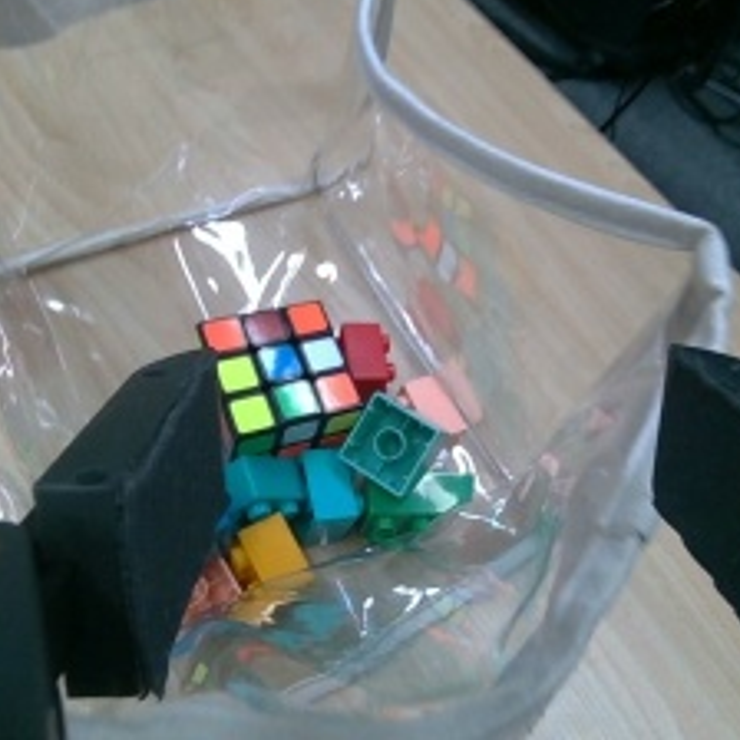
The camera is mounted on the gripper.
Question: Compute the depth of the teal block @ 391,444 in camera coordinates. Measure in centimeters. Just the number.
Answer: 29.4

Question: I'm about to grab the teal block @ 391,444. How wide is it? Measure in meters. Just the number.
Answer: 0.033

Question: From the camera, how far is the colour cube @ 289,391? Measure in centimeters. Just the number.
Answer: 28.6

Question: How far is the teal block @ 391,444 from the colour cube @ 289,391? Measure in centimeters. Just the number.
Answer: 4.7

